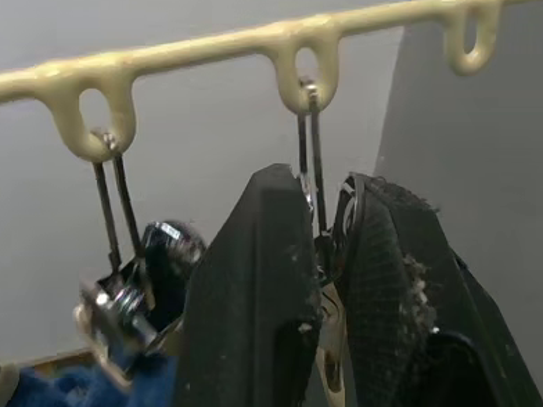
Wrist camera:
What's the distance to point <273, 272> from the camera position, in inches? 2.7 in
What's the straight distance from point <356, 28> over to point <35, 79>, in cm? 6.7 cm
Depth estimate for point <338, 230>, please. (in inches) 3.8 in
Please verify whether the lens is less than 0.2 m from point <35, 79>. Yes
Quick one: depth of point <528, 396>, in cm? 6.2 cm
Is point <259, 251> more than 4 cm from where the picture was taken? Yes
